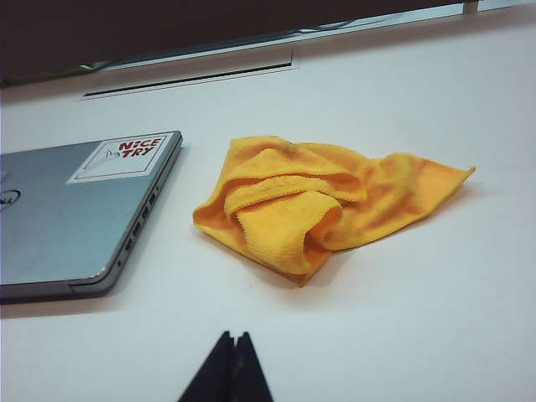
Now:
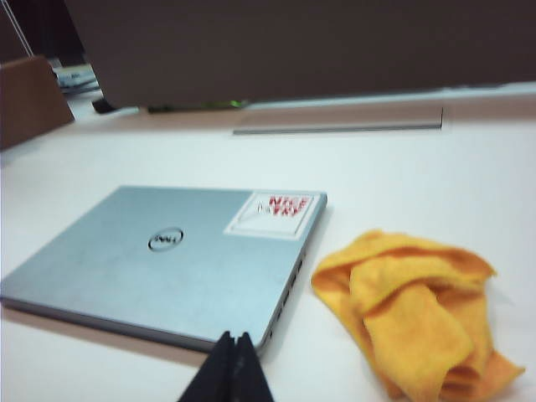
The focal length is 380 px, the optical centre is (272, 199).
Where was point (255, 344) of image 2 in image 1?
[98, 275]
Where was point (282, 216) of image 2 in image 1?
[132, 157]
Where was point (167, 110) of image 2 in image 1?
[9, 83]
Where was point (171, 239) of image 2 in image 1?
[5, 201]
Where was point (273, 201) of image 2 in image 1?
[123, 146]
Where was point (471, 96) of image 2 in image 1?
[318, 36]
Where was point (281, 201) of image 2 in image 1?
[132, 145]
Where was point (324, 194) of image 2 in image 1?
[177, 131]
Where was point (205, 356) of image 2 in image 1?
[49, 302]
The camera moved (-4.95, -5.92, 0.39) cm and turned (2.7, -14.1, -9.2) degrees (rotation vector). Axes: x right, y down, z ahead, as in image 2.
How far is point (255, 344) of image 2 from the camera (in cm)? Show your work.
In image 1: (98, 275)
Lens distortion: small
Corrected for the turn = (98, 275) rotated by (-2.7, 14.1, 9.2) degrees = (190, 267)
Shift in y = 267 − 344 = -77 px
Pixels from centre = 267 − 199 = 68 px
Depth = (focal length × move down − pixels from centre × move ahead) ÷ shift = (380 × (-5.92) − 68 × 0.39) ÷ (-77) = (-2249.6 − 26.52) ÷ (-77) = -2276.12 ÷ (-77) = 29.6 cm
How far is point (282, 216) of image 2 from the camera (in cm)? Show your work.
In image 1: (132, 157)
Lens distortion: small
Corrected for the turn = (132, 157) rotated by (-2.7, 14.1, 9.2) degrees = (238, 164)
Shift in y = 164 − 216 = -52 px
Pixels from centre = 164 − 199 = -35 px
Depth = (focal length × move down − pixels from centre × move ahead) ÷ shift = (380 × (-5.92) − (-35) × 0.39) ÷ (-52) = (-2249.6 − (-13.65)) ÷ (-52) = -2235.95 ÷ (-52) = 43.0 cm
